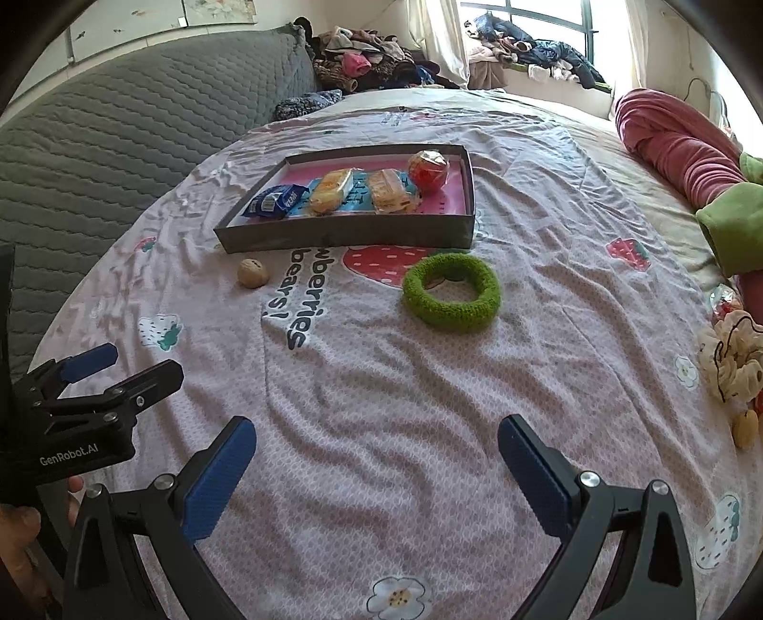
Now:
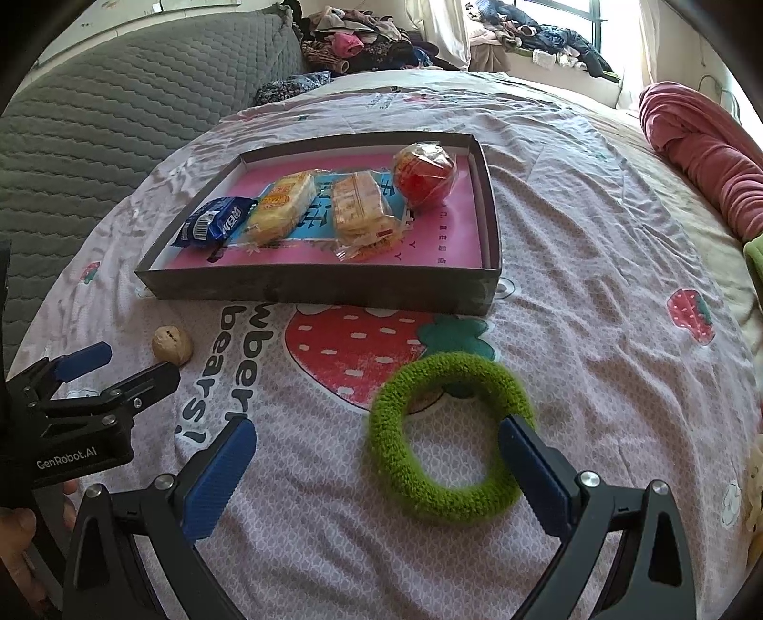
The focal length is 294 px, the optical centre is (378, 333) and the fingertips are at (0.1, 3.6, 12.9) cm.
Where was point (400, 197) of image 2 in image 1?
[413, 186]
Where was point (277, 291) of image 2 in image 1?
[332, 239]
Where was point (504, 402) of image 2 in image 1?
[481, 280]
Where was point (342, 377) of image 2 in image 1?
[383, 274]
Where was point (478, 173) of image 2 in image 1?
[466, 170]
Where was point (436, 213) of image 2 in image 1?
[437, 196]
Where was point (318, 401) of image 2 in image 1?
[369, 285]
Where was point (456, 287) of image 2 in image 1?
[449, 229]
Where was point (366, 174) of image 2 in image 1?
[390, 170]
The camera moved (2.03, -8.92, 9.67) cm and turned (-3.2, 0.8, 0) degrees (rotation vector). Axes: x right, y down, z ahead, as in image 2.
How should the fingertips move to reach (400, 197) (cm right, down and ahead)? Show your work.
In image 1: (413, 186)
Lens distortion: too large to triangulate
Estimated depth ≈ 24.3 cm
Right of the camera ≈ 1.9 cm
Down from the camera ≈ -12.2 cm
From the fingertips = (right, down, depth) − fingertips = (1.9, -12.2, 24.3) − (0.1, 3.6, 12.9) = (1.8, -15.8, 11.4) cm
Is that point where the fingertips would close? no
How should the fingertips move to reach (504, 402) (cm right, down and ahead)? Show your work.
In image 1: (481, 280)
Lens distortion: too large to triangulate
Estimated depth ≈ 11.8 cm
Right of the camera ≈ 5.5 cm
Down from the camera ≈ 3.0 cm
From the fingertips = (right, down, depth) − fingertips = (5.5, 3.0, 11.8) − (0.1, 3.6, 12.9) = (5.4, -0.6, -1.1) cm
Is that point where the fingertips would close? no
